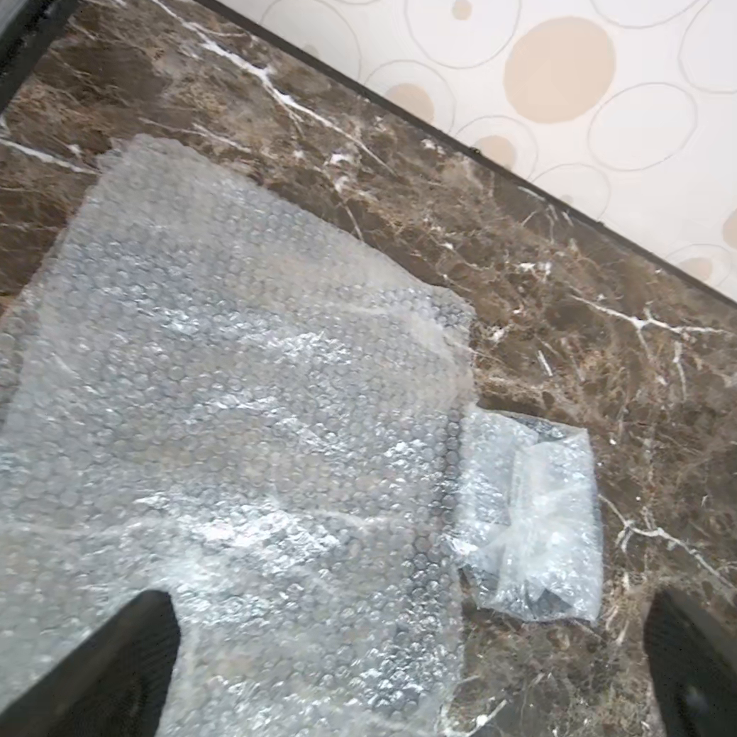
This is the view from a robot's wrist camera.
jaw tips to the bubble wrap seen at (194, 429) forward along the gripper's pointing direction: 199 mm
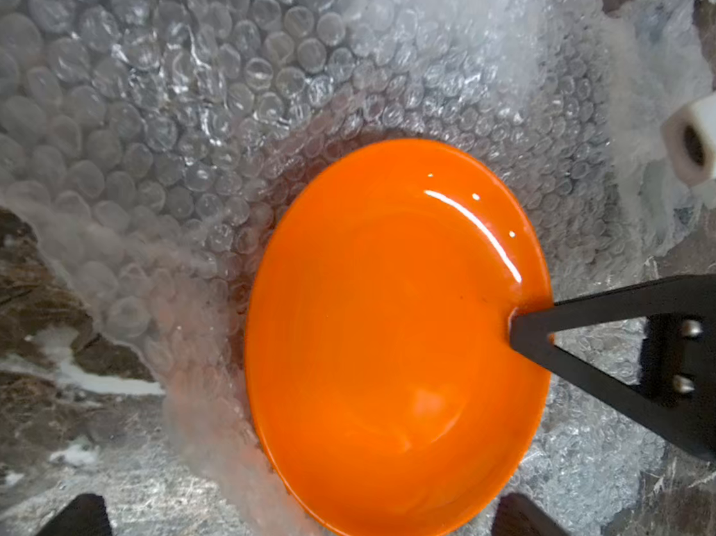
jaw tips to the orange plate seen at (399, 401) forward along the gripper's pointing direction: 81 mm
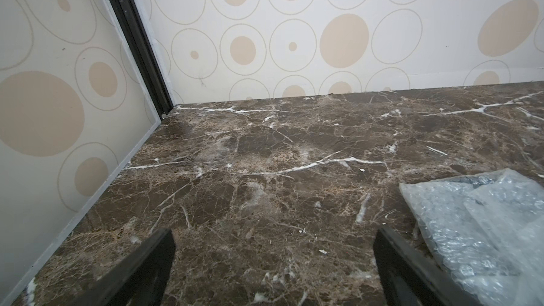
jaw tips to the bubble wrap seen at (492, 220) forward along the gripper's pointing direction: 62 mm
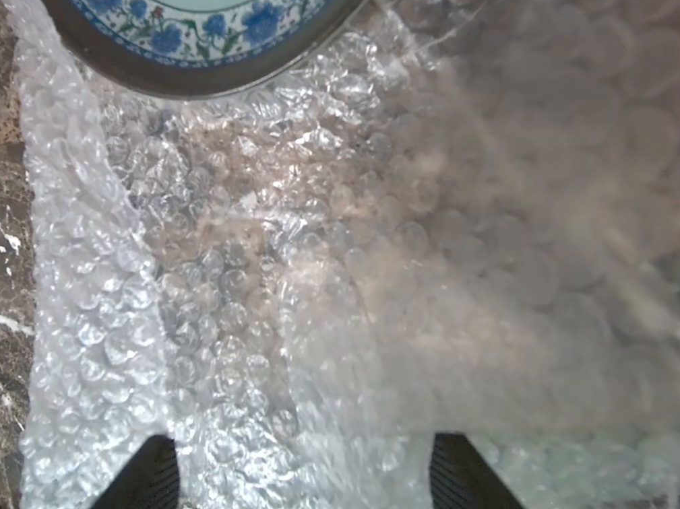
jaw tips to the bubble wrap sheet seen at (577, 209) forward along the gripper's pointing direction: 41 mm
